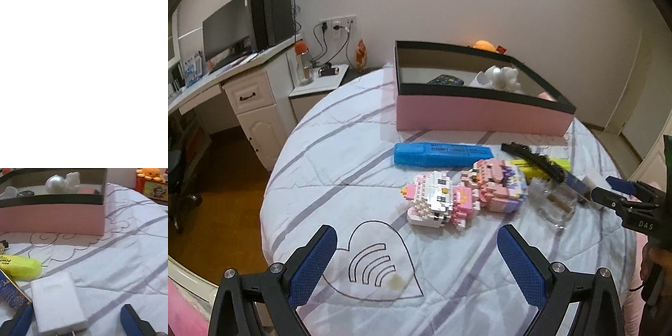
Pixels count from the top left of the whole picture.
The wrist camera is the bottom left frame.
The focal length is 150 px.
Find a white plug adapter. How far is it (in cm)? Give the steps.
Position in the image: (57, 301)
Opposite edges: (35, 316), (79, 303)
Span in the image = √((79 - 35)² + (316 - 303)²) = 46 px
True span ≈ 3.6 cm
Depth = focal length · true span / span in the image = 150 · 3.6 / 46 = 11.7 cm
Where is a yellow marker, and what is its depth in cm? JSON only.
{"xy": [20, 265], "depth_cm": 15.7}
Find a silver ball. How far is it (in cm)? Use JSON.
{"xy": [55, 183], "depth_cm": 25.7}
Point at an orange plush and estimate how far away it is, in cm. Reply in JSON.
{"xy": [149, 170], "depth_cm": 80.9}
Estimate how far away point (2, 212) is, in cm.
19.9
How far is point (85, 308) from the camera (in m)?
0.129
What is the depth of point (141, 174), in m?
0.862
